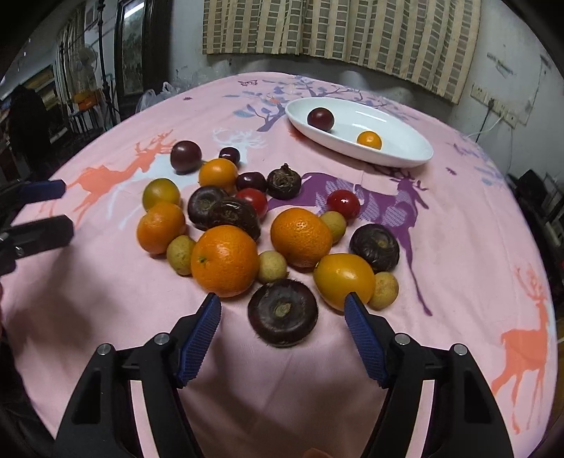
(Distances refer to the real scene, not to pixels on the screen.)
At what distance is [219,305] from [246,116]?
35.0cm

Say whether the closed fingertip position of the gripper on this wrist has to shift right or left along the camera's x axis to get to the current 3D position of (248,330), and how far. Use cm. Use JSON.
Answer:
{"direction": "left", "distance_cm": 2.3}

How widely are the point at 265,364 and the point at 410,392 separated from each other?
8.9 cm

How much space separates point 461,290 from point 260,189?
21.8 centimetres

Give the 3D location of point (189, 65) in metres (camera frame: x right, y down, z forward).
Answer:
(-0.651, -1.216, 1.035)

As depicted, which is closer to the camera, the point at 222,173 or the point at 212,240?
the point at 212,240

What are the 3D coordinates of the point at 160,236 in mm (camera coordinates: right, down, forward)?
(-87, -2, 137)

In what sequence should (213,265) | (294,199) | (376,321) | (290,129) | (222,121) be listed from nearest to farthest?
(376,321), (213,265), (294,199), (290,129), (222,121)

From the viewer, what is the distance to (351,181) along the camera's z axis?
237 mm

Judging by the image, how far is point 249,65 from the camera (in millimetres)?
953

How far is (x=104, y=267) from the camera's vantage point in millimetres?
143

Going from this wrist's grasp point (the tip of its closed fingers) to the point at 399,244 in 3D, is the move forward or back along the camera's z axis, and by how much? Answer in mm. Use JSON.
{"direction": "forward", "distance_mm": 50}

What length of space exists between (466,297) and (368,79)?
3.644 ft

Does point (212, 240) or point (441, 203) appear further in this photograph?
point (441, 203)

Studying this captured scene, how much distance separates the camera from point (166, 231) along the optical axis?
13.9cm

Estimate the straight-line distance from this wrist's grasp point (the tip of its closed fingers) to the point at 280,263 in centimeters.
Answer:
2.5

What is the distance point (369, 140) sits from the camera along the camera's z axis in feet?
0.818

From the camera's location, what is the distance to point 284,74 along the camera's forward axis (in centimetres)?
60.6

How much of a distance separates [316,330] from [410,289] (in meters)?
0.085

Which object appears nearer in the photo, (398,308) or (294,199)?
(398,308)

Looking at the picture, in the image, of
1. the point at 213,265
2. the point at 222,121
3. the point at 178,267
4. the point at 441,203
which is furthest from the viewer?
the point at 222,121

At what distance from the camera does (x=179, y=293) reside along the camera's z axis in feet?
0.453

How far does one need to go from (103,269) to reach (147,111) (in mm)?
427

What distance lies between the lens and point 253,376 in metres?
0.108

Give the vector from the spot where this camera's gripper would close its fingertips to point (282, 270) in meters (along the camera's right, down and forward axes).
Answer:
(-0.001, -0.017, 0.012)

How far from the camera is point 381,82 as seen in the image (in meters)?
0.789

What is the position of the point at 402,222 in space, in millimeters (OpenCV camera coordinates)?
(119, -17, 195)
